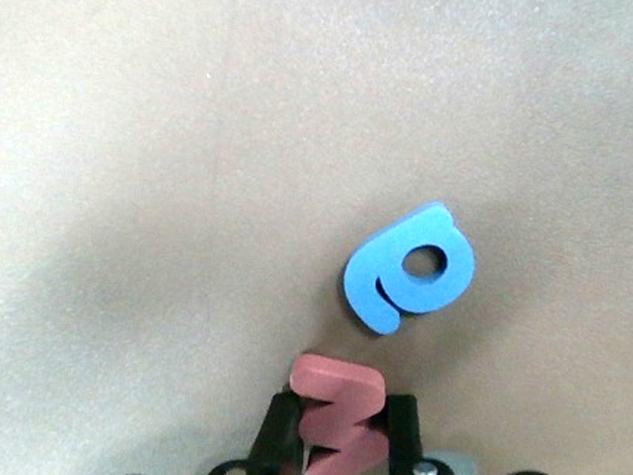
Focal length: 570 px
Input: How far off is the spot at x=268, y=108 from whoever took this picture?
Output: 144 mm
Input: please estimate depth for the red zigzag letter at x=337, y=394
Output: 148 mm
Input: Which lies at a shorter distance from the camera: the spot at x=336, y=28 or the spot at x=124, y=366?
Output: The spot at x=336, y=28
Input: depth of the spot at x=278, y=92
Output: 143 mm
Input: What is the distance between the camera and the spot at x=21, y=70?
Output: 153 mm
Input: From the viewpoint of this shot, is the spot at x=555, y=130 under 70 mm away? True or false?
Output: False
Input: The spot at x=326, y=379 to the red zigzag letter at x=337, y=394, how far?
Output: 5 mm
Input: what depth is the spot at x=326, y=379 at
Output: 148 mm
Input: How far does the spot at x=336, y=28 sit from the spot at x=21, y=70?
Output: 82 mm
